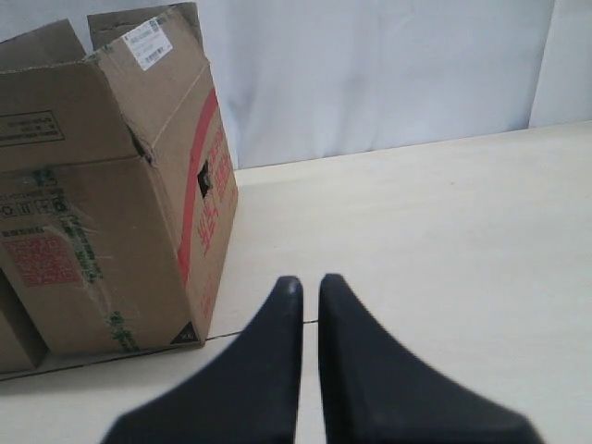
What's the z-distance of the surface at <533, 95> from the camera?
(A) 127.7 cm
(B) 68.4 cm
B

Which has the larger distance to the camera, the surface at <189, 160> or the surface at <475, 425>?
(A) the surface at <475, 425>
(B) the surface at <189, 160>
B

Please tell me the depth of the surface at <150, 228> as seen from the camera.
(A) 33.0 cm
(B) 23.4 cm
A

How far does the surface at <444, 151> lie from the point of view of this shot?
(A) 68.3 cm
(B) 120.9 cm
A

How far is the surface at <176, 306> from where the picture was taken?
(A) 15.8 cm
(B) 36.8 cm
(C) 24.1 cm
B

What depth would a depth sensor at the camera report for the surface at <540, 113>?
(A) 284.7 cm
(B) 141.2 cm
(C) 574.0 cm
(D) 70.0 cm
D

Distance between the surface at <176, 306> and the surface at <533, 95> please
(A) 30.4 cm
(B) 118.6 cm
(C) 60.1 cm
C

